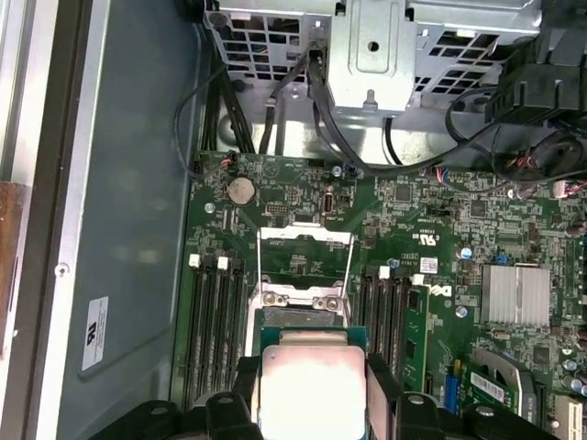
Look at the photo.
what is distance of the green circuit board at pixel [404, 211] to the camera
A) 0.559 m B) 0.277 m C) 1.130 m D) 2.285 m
B
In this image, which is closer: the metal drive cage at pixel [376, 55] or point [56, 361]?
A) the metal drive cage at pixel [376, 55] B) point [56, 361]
B
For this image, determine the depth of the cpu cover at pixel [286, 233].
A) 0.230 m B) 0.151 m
A
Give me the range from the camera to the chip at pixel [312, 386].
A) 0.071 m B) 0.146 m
B
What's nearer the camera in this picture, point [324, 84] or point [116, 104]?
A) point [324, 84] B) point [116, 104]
B
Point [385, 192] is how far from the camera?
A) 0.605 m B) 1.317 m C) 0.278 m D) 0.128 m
C
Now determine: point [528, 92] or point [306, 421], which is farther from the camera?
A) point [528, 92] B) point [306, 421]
A
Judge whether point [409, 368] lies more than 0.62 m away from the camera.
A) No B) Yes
A
